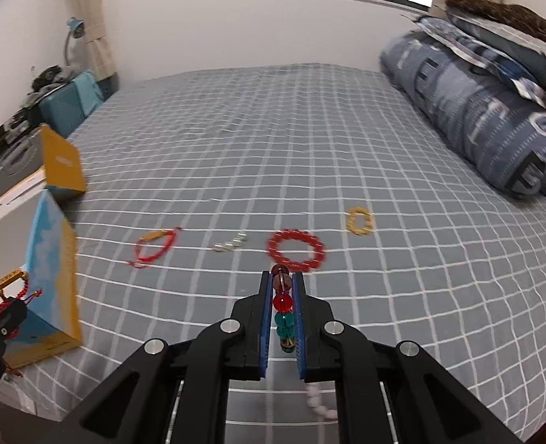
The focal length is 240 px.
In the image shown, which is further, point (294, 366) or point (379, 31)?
point (379, 31)

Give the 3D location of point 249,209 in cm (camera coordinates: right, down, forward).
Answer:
(-3.9, -2.0, 39.7)

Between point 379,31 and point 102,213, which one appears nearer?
point 102,213

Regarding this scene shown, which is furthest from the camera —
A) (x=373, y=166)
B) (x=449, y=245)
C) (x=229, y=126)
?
(x=229, y=126)

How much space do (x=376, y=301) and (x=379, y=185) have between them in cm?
24.6

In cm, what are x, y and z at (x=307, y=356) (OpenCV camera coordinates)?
(1.0, 4.0, 6.3)

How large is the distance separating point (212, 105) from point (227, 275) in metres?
0.709

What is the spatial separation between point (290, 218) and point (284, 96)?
0.614 m

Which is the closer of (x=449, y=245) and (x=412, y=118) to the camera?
(x=449, y=245)

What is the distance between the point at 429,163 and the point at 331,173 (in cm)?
26.8

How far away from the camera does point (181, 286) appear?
0.967 ft

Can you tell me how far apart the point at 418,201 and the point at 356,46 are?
3.046 ft

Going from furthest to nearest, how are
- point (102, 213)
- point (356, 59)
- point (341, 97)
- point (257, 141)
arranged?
point (356, 59), point (341, 97), point (257, 141), point (102, 213)

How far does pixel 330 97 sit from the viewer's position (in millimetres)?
783

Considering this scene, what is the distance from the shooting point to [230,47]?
36.77 inches

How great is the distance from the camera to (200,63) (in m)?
0.995

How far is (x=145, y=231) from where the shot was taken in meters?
0.368

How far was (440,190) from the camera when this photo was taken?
409 millimetres

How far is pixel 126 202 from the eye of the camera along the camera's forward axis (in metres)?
0.425

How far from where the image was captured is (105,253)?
0.333 metres

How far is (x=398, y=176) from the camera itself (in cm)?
45.3

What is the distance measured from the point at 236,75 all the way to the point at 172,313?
3.361ft

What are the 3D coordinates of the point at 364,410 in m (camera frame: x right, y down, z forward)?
(0.020, 0.043, 0.040)
